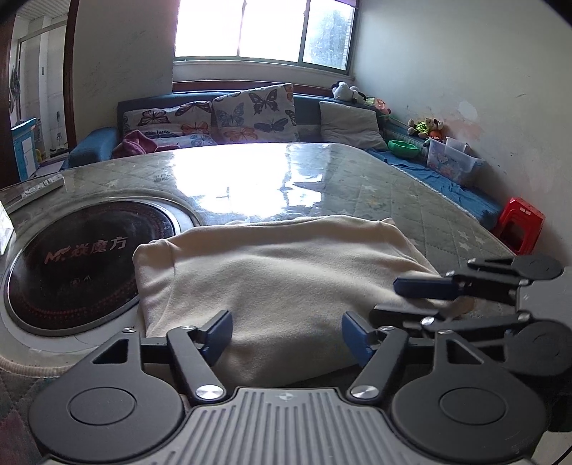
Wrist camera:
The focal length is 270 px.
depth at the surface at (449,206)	440 millimetres
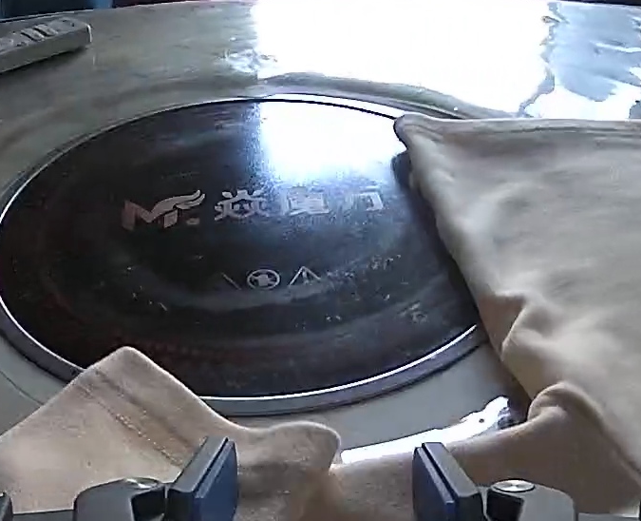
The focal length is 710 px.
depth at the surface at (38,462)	155 millimetres
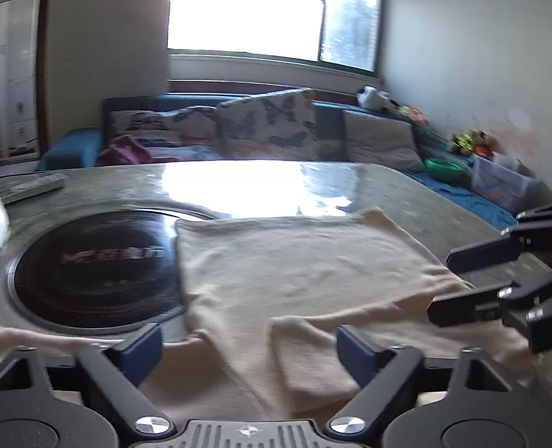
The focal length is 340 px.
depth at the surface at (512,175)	1630 millimetres
